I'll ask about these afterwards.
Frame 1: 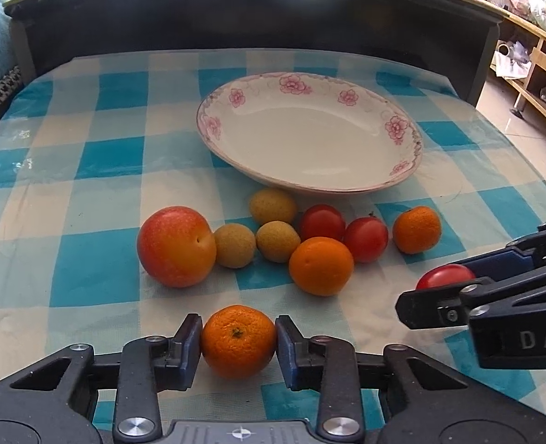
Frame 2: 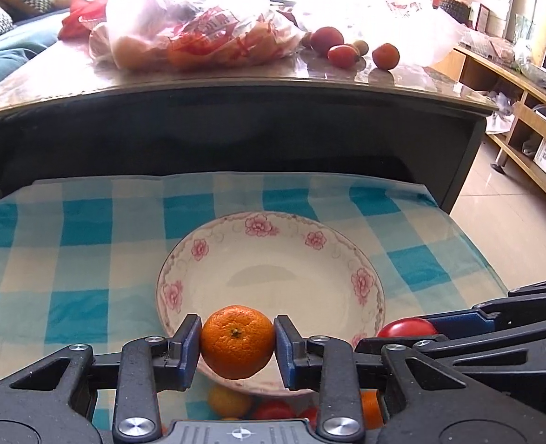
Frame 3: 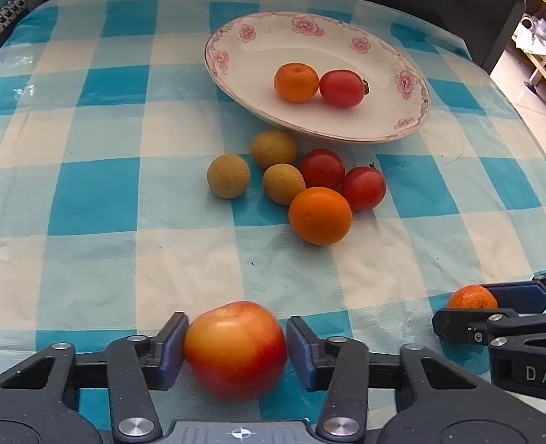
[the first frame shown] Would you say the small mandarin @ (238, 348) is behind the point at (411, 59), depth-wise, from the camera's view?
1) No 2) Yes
1) No
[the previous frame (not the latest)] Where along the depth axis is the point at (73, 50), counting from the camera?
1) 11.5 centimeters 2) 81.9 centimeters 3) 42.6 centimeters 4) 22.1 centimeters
3) 42.6 centimeters
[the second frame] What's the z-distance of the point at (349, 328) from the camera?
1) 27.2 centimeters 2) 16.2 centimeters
1) 27.2 centimeters
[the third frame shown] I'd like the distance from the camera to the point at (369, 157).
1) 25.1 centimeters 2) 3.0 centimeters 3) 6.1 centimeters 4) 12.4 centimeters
1) 25.1 centimeters
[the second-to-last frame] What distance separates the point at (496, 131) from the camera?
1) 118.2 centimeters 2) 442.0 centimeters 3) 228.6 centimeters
1) 118.2 centimeters
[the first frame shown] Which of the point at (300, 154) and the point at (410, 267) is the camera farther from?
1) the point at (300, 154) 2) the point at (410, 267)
1) the point at (300, 154)
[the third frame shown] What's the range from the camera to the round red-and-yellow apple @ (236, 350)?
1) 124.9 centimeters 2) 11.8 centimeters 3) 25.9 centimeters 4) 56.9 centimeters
2) 11.8 centimeters
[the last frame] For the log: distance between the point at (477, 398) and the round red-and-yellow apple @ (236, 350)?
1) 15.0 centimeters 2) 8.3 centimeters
2) 8.3 centimeters
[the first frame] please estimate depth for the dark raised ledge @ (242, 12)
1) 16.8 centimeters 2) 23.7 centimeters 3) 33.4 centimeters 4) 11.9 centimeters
3) 33.4 centimeters
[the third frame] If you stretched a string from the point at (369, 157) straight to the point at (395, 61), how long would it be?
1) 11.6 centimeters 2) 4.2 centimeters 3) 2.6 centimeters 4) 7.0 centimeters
1) 11.6 centimeters
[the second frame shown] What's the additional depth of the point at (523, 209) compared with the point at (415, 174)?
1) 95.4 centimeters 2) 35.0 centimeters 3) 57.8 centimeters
3) 57.8 centimeters
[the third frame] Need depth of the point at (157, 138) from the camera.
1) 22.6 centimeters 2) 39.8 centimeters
1) 22.6 centimeters
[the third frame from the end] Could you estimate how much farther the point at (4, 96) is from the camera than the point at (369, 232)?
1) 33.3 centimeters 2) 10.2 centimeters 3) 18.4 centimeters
2) 10.2 centimeters
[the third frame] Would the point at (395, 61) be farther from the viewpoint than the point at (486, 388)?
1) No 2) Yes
2) Yes
